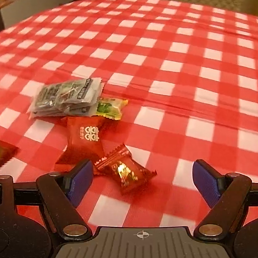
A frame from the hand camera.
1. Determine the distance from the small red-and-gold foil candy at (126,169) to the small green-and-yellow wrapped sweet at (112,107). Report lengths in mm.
Best guess: 76 mm.
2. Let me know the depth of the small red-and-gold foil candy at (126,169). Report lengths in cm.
That's 18.2 cm.
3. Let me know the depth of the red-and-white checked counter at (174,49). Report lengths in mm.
354 mm, roughly.
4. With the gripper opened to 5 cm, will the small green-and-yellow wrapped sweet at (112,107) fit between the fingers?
Yes.
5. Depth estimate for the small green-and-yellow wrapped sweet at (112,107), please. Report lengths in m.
The small green-and-yellow wrapped sweet at (112,107) sits about 0.236 m away.
